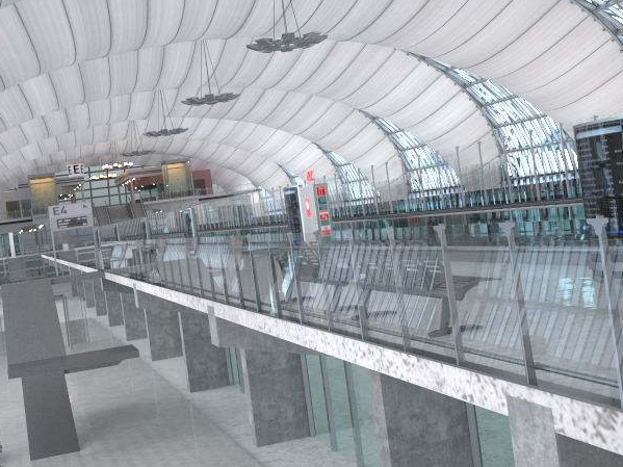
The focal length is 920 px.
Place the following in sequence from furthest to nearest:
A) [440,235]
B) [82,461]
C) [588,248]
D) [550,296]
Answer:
[82,461], [440,235], [550,296], [588,248]

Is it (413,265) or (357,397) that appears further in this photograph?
(357,397)

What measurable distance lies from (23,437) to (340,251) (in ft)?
80.5

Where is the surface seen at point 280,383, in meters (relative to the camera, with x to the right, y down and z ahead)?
(-0.88, 4.18, 26.00)

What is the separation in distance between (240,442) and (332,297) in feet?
59.3

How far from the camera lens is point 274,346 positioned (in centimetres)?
1557

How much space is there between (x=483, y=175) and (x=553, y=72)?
4006cm

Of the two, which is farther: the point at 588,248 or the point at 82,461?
the point at 82,461

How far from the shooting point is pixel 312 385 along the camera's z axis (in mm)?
25554

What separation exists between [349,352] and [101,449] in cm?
2005

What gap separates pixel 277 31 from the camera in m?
54.1

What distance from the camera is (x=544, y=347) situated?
574cm

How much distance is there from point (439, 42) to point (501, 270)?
168 feet

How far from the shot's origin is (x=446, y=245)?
682 centimetres

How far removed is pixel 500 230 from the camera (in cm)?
604

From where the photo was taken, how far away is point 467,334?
670cm

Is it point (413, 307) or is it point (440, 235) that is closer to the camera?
point (440, 235)

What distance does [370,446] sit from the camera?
2177 centimetres

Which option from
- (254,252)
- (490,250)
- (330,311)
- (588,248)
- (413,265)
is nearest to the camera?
(588,248)

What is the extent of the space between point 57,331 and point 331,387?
31.7 ft

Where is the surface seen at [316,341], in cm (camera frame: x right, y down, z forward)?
(6, 118, 1017)

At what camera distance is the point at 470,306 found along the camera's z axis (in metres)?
6.59

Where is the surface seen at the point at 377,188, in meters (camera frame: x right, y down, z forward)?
(1.72, -1.18, 24.19)
